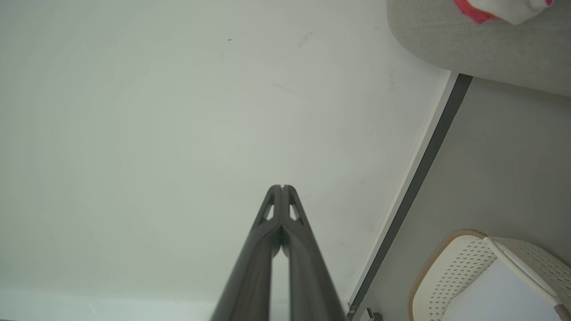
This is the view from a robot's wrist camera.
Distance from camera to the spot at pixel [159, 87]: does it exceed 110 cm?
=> No
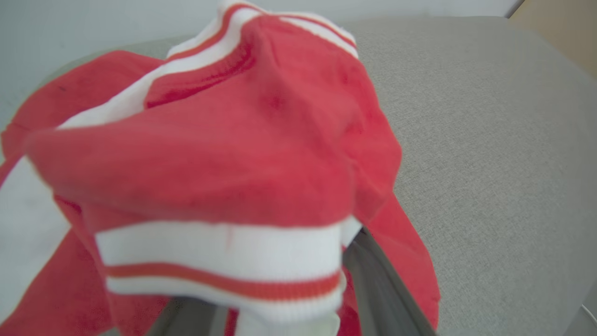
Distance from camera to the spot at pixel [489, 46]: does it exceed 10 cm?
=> Yes
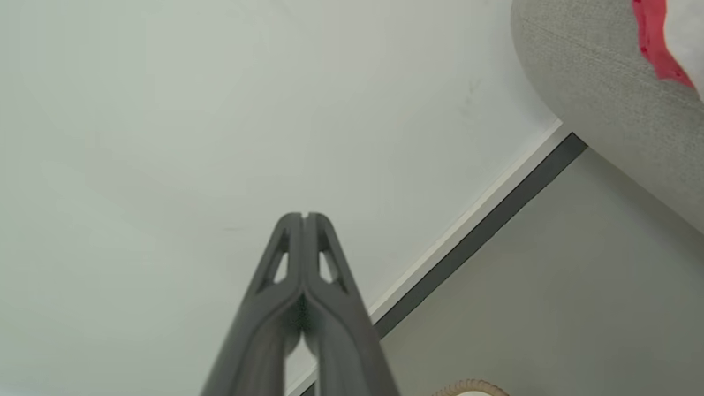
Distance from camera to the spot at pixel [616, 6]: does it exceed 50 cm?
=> No
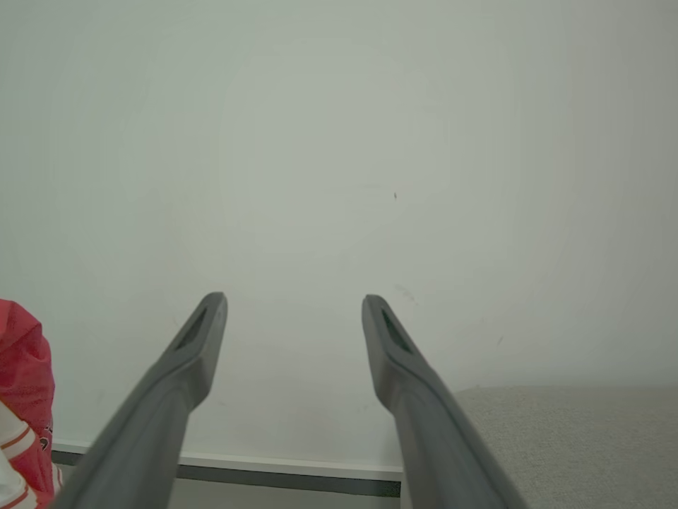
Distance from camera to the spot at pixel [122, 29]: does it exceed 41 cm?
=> Yes
